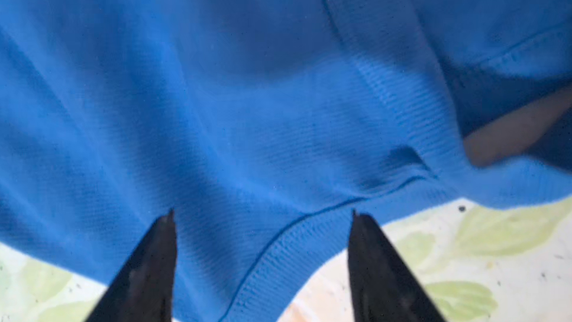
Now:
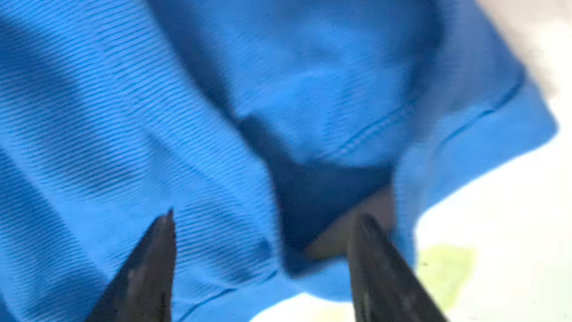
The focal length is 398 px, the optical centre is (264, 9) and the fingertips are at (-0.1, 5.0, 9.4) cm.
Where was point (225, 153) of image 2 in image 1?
[393, 40]
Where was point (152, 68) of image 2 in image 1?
out of view
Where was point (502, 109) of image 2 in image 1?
out of view
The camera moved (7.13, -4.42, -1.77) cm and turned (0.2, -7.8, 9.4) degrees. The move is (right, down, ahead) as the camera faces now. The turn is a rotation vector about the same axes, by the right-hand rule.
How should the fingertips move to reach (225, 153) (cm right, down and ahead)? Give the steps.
In image 1: (393, 40)
Lens distortion: small
Corrected for the turn = (393, 40) rotated by (-0.2, 7.8, -9.4) degrees = (460, 16)
Parallax in x = 460 - 225 = 235 px
Pixels from centre = 460 - 264 = 196 px
Depth = (focal length * move right - pixels from centre * move ahead) / parallax = (398 * 7.13 - 196 * (-1.77)) / 235 = (2837.74 - (-346.92)) / 235 = 3184.66 / 235 = 13.6 cm
Right of the camera ≈ -1.3 cm
Down from the camera ≈ 4.6 cm
Offset = (right, down, depth) - fingertips = (-1.3, 4.6, 13.6) - (-0.1, 5.0, 9.4) = (-1.2, -0.4, 4.2) cm
Would the fingertips close on that exact spot? no
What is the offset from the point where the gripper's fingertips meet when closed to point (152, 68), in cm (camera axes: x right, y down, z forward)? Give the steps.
In image 1: out of view, so can't triangulate
Depth ≈ 12.2 cm
Right of the camera = (x - centre x) * depth / focal length = (152 - 264) * 12.2 / 398 = -3.4 cm
Down from the camera = (y - centre y) * depth / focal length = (68 - 9) * 12.2 / 398 = 1.8 cm
Offset = (right, down, depth) - fingertips = (-3.4, 1.8, 12.2) - (-0.1, 5.0, 9.4) = (-3.3, -3.2, 2.8) cm
Would the fingertips close on that exact spot? no
